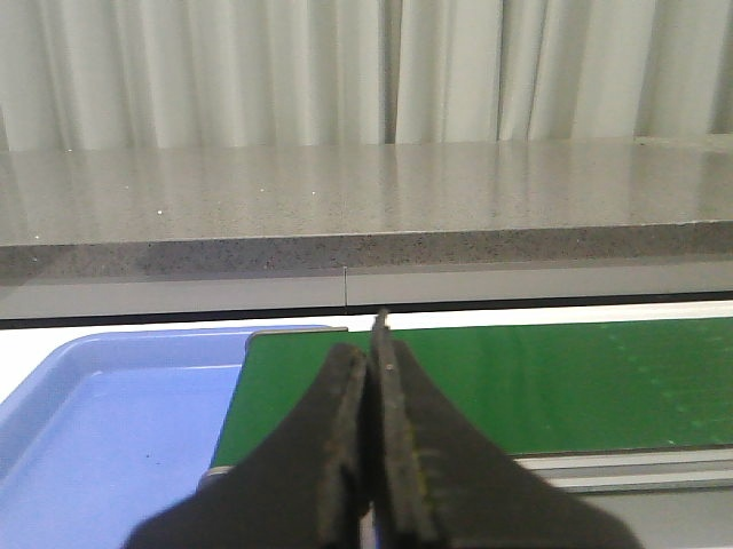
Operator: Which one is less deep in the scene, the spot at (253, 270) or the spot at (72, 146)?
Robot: spot at (253, 270)
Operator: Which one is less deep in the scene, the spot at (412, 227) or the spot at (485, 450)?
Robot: spot at (485, 450)
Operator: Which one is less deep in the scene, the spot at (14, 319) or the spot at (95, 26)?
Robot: spot at (14, 319)
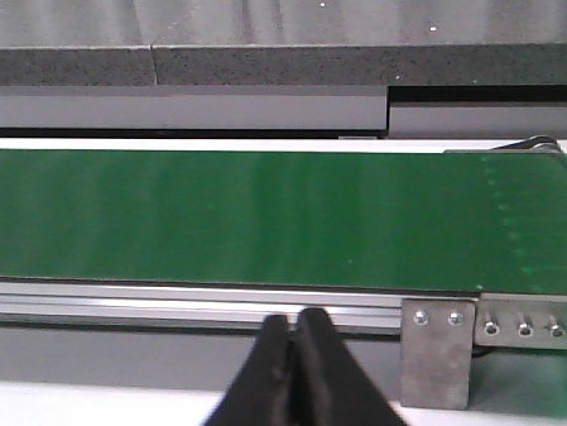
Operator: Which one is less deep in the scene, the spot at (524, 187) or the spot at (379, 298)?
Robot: spot at (379, 298)
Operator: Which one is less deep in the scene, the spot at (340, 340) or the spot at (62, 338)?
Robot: spot at (340, 340)
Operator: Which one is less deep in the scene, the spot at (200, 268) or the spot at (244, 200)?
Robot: spot at (200, 268)
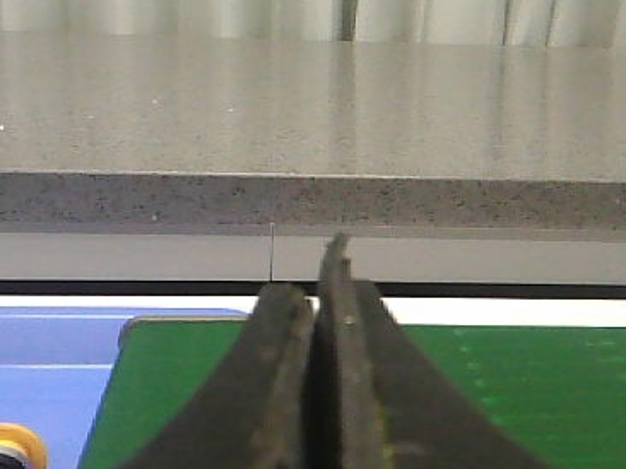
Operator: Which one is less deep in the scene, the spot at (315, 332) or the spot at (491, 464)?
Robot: spot at (491, 464)
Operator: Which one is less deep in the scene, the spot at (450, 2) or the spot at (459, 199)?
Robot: spot at (459, 199)
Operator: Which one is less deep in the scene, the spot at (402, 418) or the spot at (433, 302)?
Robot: spot at (402, 418)
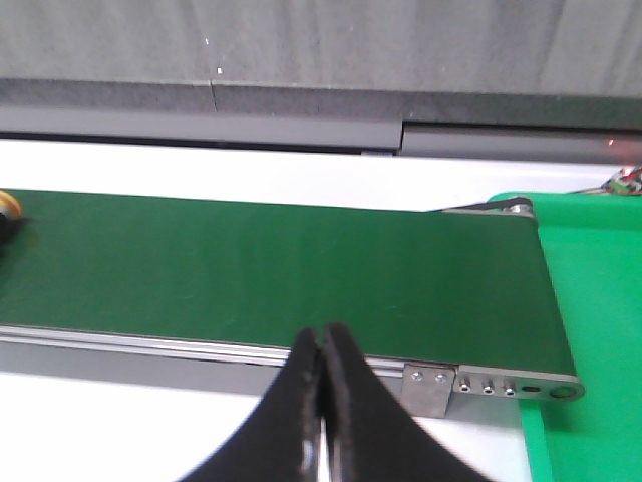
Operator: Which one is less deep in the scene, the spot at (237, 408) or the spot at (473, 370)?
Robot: spot at (473, 370)
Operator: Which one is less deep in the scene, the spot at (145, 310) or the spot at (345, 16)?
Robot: spot at (145, 310)
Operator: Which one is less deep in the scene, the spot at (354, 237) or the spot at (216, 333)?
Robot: spot at (216, 333)
